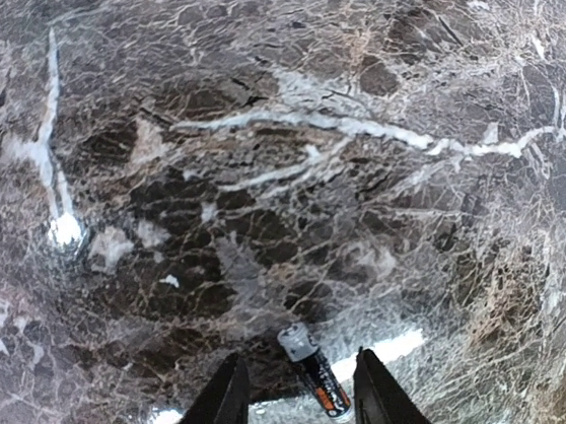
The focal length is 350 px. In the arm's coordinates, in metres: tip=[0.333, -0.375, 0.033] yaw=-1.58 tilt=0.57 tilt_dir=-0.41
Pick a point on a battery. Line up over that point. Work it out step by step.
Battery: pixel (296, 340)
Going straight down, the gripper lands at: (293, 352)
Error right in the picture ≈ 0.001 m
Error up in the picture ≈ 0.004 m
Picture right, in the arm's axes = (cos(yaw), sin(yaw)) = (cos(-1.58), sin(-1.58)) = (-0.009, -1.000)
Picture up, in the arm's axes = (-sin(yaw), cos(yaw)) = (1.000, -0.009)
Move = error right × picture right + error up × picture up = 0.001 × (-0.009, -1.000) + 0.004 × (1.000, -0.009) = (0.004, -0.001) m
New position = tip + move = (0.333, -0.375) + (0.004, -0.001) = (0.337, -0.376) m
Length of the move = √(0.004² + (-0.001)²) = 0.004 m
Lined up before moving (within 0.02 m)? 0.004 < 0.02, so yes
